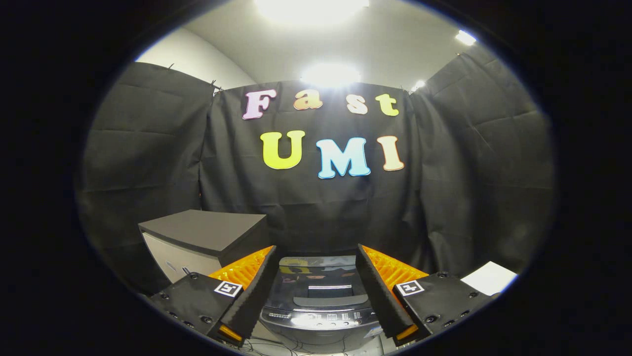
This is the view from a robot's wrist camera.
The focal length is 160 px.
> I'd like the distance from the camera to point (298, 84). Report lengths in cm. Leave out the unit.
111.8
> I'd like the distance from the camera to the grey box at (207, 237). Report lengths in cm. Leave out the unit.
29.9
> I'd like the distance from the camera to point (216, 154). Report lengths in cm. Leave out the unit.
95.8
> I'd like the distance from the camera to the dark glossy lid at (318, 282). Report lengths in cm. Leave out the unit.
44.1
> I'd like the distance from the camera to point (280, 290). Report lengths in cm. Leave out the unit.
38.9
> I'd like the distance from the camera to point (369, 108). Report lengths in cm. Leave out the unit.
113.0
